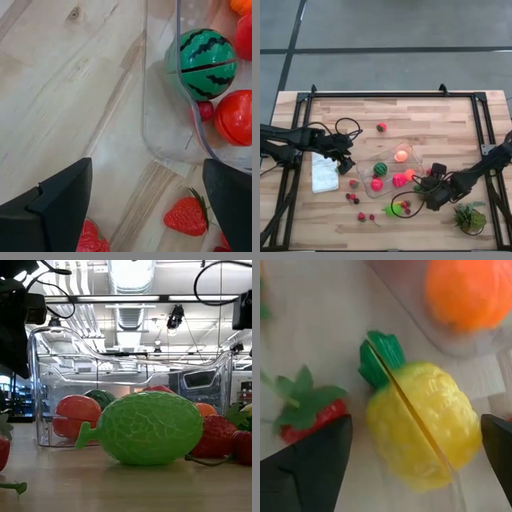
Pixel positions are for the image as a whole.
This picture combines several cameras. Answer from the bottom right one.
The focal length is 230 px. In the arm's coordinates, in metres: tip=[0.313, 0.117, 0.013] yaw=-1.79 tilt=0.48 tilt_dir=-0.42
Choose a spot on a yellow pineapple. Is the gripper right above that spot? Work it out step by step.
Yellow pineapple: at (419, 428)
Where the gripper would land: (423, 423)
Gap right in the image ≈ -0.005 m
Gap up in the image ≈ -0.001 m
Image right, in the arm's axes = (cos(yaw), sin(yaw)) = (cos(-1.79), sin(-1.79)) = (-0.217, -0.976)
Image up, in the arm's axes = (-sin(yaw), cos(yaw)) = (0.976, -0.217)
Move = gap right × image right + gap up × image up = -0.005 × (-0.217, -0.976) + (-0.001) × (0.976, -0.217) = (0.000, 0.005) m
Goal = tip + move = (0.313, 0.117) + (0.000, 0.005) = (0.313, 0.122) m
Distance to move = √(0.000² + 0.005²) = 0.005 m
Lined up (within 0.02 m)? 0.005 < 0.02, so yes
